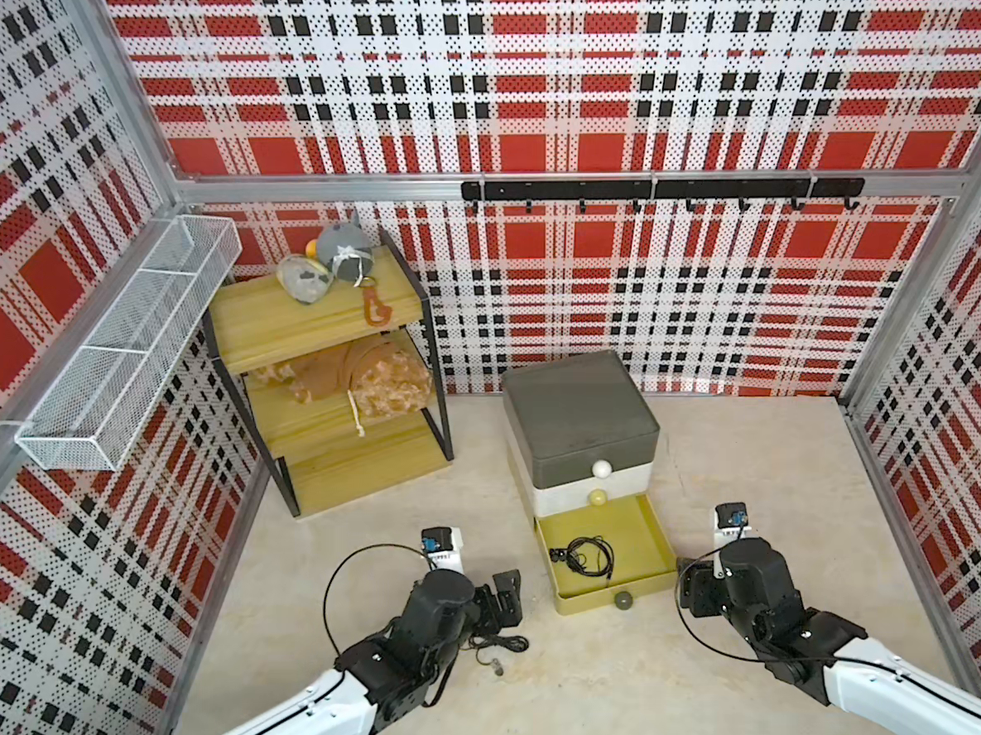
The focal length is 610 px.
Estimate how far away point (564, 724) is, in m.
0.840
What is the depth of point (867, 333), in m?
1.158
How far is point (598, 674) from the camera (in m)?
0.887
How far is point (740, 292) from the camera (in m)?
1.101
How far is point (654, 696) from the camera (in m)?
0.869
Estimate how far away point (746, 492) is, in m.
1.090
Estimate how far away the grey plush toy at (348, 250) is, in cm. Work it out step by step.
Edge pixels: (331, 224), (365, 276)
Physical size: about 9.0 cm
Size in the image = sqrt((365 - 331)^2 + (276 - 224)^2) = 62 px
Distance from the camera = focal length * physical size / size in the image = 610 * 9.0 / 62 = 88.5 cm
